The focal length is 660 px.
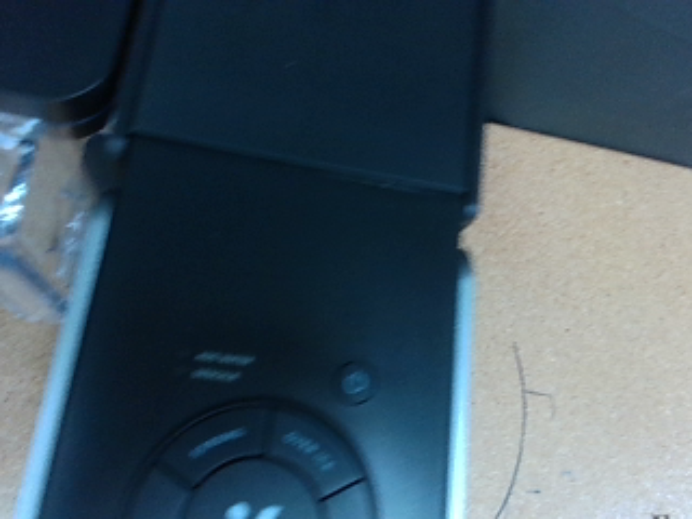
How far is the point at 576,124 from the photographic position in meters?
0.575

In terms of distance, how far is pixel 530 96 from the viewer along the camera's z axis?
0.546 metres

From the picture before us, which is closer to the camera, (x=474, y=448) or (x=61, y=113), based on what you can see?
(x=61, y=113)

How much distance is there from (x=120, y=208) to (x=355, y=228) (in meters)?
0.070

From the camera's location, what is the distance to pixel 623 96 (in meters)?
0.513

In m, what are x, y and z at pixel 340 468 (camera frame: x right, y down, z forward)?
(-0.005, 0.059, 0.187)

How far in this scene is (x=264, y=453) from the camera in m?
0.184

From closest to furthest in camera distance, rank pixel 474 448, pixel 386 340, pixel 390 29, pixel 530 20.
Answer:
pixel 386 340
pixel 390 29
pixel 530 20
pixel 474 448

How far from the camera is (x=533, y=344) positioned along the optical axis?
546mm

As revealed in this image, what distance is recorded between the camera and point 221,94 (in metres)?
0.211

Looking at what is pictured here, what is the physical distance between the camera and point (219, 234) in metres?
0.198

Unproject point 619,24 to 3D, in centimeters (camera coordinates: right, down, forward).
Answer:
(17.0, -15.1, 43.1)

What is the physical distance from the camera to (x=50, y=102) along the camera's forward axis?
20.1 centimetres

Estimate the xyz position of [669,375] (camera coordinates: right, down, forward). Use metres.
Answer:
(0.265, 0.099, 0.566)

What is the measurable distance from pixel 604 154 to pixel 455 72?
42.8cm

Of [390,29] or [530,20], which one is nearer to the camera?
[390,29]

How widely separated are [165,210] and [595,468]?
45.1 cm

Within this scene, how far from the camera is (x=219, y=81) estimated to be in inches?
8.34

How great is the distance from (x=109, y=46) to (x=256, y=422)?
0.407ft

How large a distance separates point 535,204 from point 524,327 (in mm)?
112

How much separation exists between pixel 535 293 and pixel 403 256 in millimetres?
376

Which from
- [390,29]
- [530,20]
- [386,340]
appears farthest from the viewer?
[530,20]

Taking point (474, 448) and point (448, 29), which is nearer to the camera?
point (448, 29)
